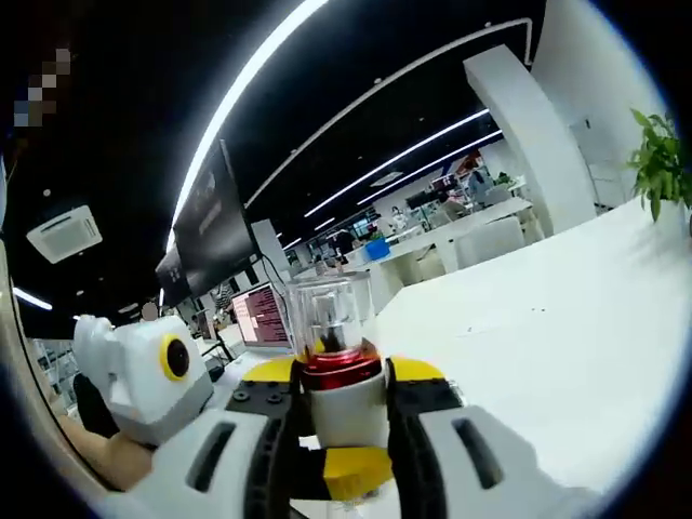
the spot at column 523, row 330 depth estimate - 0.40 metres
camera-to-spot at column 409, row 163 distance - 4.64 metres
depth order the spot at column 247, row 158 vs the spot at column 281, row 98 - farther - The spot at column 247, row 158
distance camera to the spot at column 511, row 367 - 0.33 metres
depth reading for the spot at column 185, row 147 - 1.67 metres
